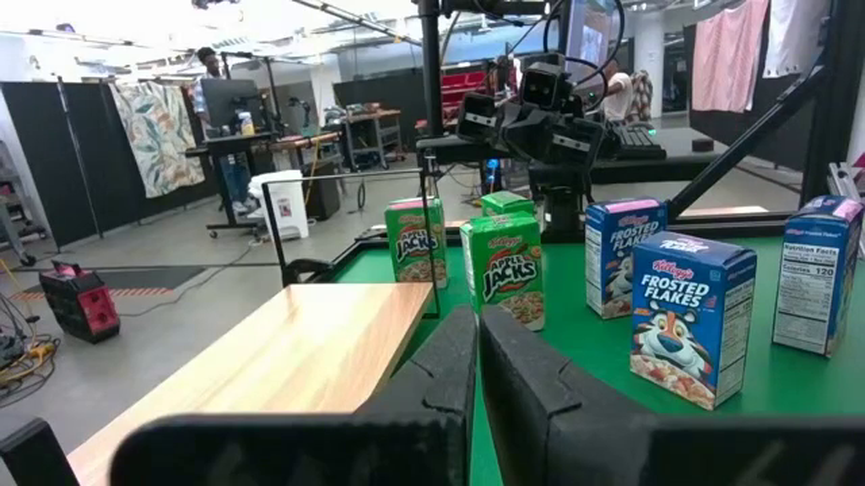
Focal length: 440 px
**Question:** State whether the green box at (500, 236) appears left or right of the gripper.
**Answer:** right

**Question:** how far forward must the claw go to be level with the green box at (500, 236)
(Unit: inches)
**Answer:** 12.4

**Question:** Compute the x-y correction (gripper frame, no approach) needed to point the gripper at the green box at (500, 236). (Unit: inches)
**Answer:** 2.1 to the right, 3.3 down

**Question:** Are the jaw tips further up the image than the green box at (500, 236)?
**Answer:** no

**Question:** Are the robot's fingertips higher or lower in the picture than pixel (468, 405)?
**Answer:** higher

